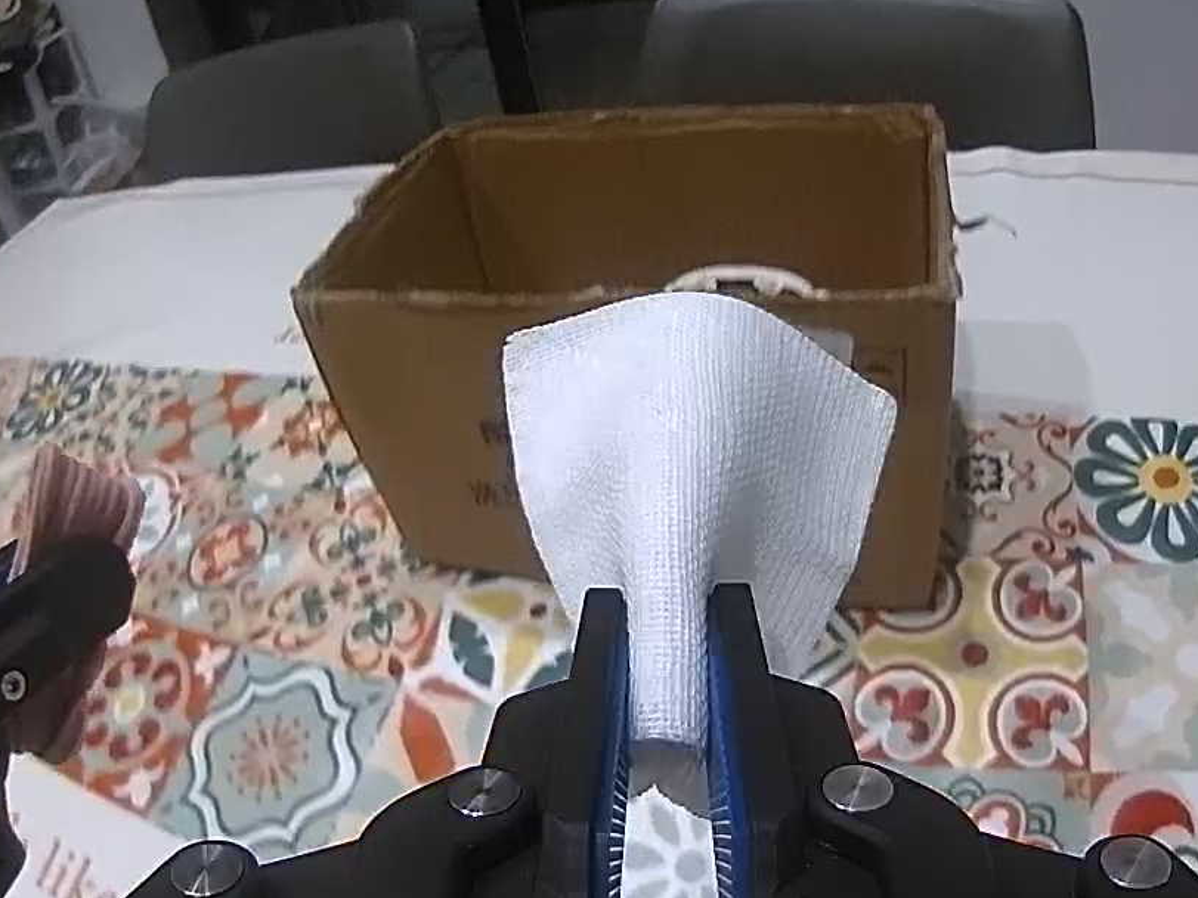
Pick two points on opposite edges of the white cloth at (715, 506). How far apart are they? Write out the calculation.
True span ≈ 5.6 cm
Edge pixels: (544, 559), (884, 455)
Span in pixels = √((884 - 544)² + (559 - 455)²) = 356 px
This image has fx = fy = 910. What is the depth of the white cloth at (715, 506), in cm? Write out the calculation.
Distance = focal length · true span / span in pixels = 910 · 5.6 / 356 = 14.3 cm
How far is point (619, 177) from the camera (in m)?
0.41
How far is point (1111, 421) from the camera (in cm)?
40.8
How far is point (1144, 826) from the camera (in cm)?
25.5
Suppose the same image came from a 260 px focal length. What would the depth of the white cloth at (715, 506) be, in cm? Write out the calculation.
Distance = focal length · true span / span in pixels = 260 · 5.6 / 356 = 4.1 cm
